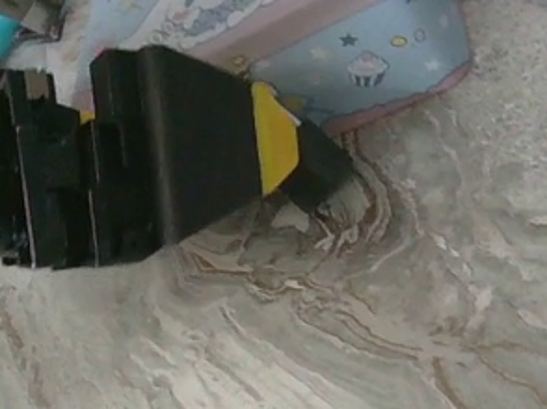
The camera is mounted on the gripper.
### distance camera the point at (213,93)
Approximately 8.9 in.

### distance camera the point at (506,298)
Approximately 10.0 in.

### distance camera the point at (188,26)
Approximately 12.8 in.

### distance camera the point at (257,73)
Approximately 12.3 in.

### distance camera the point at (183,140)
Approximately 8.5 in.

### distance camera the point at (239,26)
Approximately 11.9 in.

